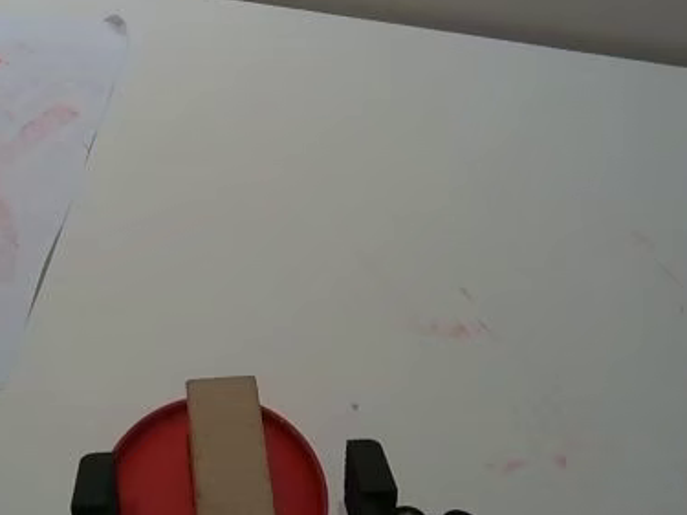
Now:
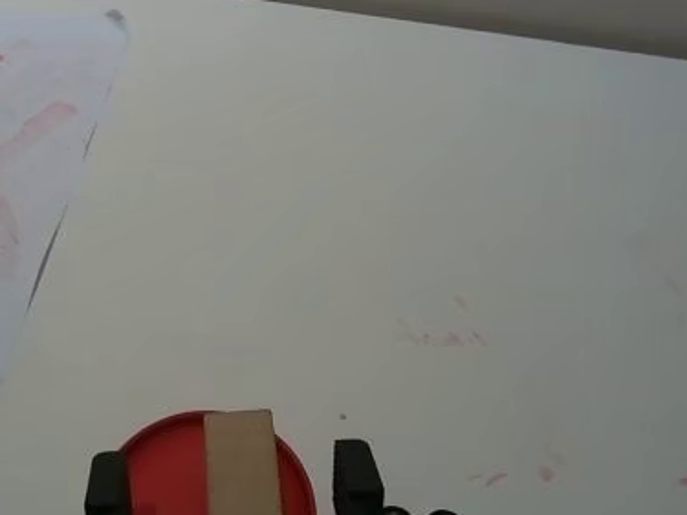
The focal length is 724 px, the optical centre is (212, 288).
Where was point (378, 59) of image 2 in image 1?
[382, 70]
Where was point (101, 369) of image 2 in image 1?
[108, 376]
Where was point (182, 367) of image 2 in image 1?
[192, 375]
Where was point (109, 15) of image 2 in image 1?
[109, 20]
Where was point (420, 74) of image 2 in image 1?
[425, 85]
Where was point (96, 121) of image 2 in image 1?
[97, 126]
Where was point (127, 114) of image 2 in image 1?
[129, 119]
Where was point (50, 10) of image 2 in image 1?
[48, 14]
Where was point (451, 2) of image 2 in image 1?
[453, 16]
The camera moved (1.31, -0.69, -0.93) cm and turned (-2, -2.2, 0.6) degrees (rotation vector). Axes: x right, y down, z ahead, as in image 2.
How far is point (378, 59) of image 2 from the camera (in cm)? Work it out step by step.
Match in image 1: (382, 70)
Lens distortion: small
With the camera's turn undone = (382, 70) rotated by (2, 2.2, -0.6) degrees = (411, 38)
Disparity in x = 411 - 378 = 33 px
Pixels from centre = 411 - 212 = 199 px
Depth = (focal length * move right - pixels from centre * move ahead) / disparity = (724 * 1.31 - 199 * (-0.93)) / 33 = (948.44 - (-185.07)) / 33 = 1133.51 / 33 = 34.3 cm
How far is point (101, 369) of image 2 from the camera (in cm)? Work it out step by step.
Match in image 1: (108, 376)
Lens distortion: small
With the camera's turn undone = (108, 376) rotated by (2, 2.2, -0.6) degrees = (137, 351)
Disparity in x = 137 - 101 = 36 px
Pixels from centre = 137 - 212 = -75 px
Depth = (focal length * move right - pixels from centre * move ahead) / disparity = (724 * 1.31 - (-75) * (-0.93)) / 36 = (948.44 - 69.75) / 36 = 878.69 / 36 = 24.4 cm
